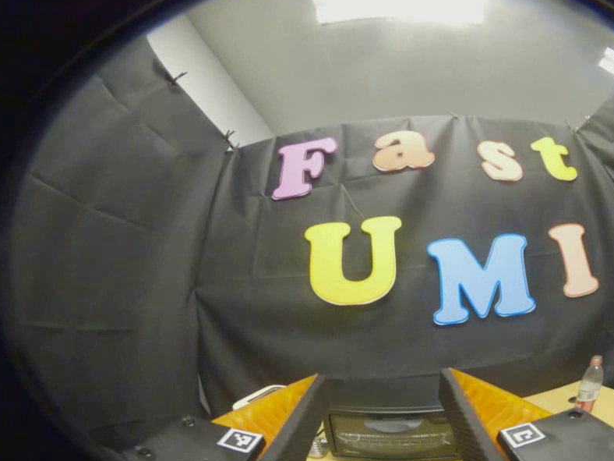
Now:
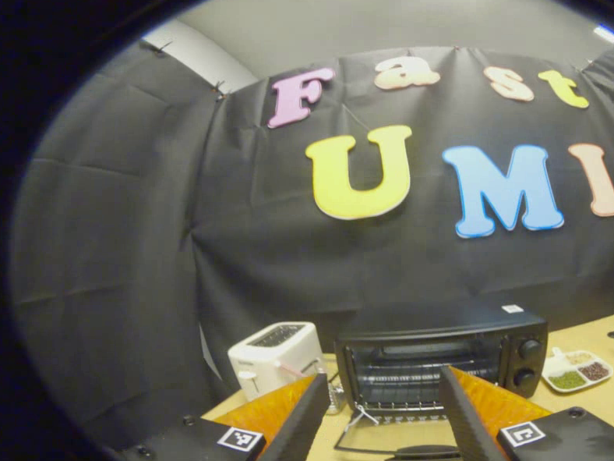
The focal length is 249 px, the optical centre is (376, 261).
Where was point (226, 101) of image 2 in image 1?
[234, 157]
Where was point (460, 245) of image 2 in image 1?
[436, 331]
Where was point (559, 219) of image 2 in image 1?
[530, 305]
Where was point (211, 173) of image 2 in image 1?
[217, 236]
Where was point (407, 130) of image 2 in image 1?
[398, 221]
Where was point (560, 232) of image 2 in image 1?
[531, 315]
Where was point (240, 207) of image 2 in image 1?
[243, 277]
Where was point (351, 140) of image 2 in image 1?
[346, 227]
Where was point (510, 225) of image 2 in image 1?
[483, 313]
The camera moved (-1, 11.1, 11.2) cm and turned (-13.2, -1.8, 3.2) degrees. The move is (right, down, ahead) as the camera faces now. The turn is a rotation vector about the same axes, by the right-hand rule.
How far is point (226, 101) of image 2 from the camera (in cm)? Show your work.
Match in image 1: (234, 157)
Lens distortion: too large to triangulate
Depth by eye ~ 89.9 cm
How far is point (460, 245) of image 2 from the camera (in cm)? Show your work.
Match in image 1: (436, 331)
Lens distortion: too large to triangulate
Depth by eye ~ 66.1 cm
